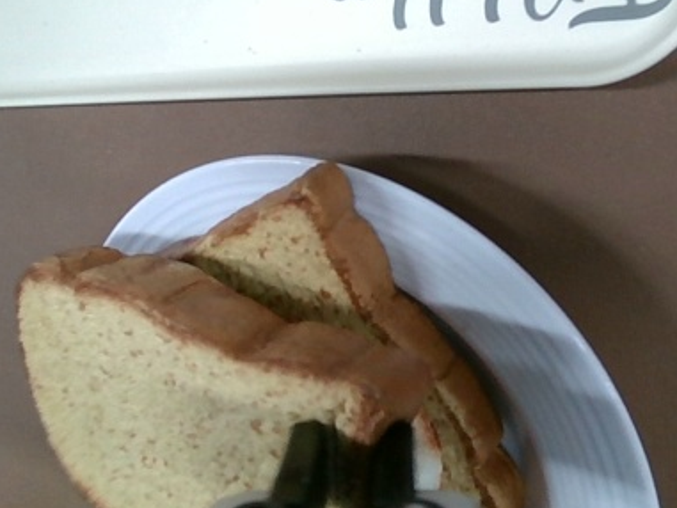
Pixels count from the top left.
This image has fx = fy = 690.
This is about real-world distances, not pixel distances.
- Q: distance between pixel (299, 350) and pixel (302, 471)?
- 3 cm
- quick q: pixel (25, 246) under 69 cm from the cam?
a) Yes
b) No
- a)
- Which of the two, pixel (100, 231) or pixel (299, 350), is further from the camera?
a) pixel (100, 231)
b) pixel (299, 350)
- a)
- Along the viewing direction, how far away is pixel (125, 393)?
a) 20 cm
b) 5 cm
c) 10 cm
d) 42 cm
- a)
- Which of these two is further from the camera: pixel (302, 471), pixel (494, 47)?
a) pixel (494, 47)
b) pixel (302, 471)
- a)
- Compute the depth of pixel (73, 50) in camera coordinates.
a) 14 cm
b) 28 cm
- b)
